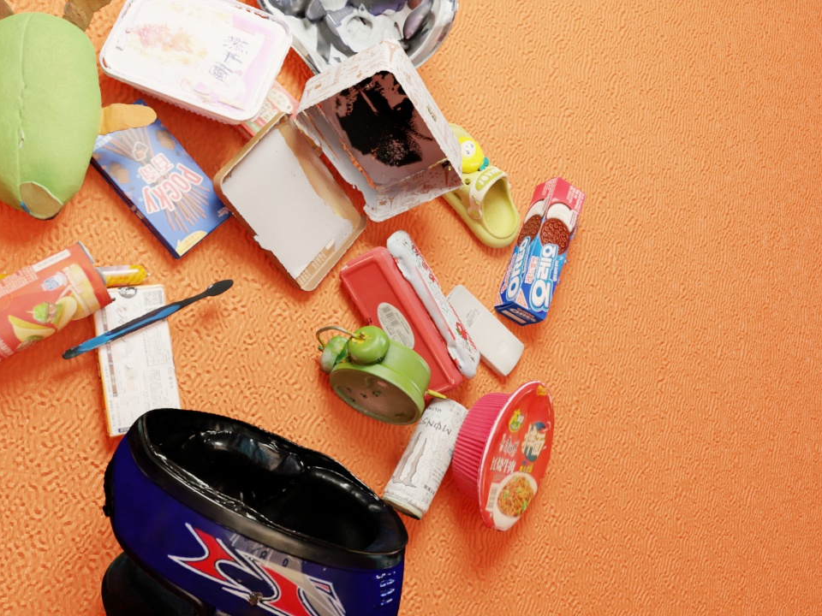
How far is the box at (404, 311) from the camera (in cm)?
98.2
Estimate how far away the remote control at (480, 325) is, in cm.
105.6
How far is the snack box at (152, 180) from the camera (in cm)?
85.4
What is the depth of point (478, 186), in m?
1.00
